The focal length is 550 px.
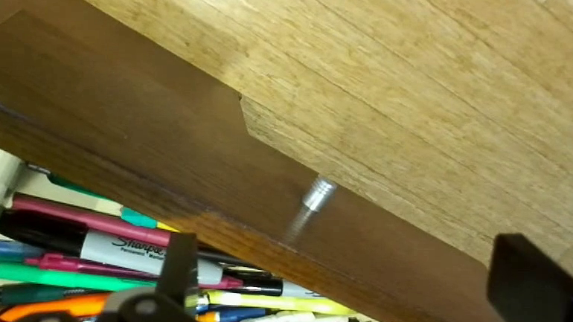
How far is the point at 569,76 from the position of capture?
1.59 meters

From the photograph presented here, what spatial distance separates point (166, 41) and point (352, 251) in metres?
1.16

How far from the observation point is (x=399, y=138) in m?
1.59

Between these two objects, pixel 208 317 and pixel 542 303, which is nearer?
pixel 542 303

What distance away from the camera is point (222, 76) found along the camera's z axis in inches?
55.40

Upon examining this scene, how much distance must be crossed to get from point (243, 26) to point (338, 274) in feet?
3.87

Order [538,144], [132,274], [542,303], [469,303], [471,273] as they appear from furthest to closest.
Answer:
[538,144] > [471,273] > [132,274] > [469,303] > [542,303]

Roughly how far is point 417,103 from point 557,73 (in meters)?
0.39

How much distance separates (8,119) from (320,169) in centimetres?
142.5

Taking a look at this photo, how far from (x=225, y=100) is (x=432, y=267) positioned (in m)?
1.00

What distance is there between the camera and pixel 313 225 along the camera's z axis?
0.914 ft

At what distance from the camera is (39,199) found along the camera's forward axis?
0.32m

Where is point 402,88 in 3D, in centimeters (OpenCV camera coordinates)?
(30.8, -19.3, 151.6)

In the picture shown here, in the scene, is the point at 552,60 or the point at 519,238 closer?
the point at 519,238

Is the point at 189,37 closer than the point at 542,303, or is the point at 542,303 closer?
the point at 542,303

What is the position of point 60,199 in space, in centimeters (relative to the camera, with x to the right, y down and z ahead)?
(-13.8, 2.4, 32.4)

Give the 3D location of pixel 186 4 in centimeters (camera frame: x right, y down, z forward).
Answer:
(-24.0, -37.2, 130.4)

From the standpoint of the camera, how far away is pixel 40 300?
344mm

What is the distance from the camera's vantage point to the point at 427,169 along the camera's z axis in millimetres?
1662

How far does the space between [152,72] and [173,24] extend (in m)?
0.26

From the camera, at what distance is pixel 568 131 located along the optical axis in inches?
65.88

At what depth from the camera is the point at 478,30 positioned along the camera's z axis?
1.47 meters

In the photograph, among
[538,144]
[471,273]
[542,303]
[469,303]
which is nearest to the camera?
[542,303]
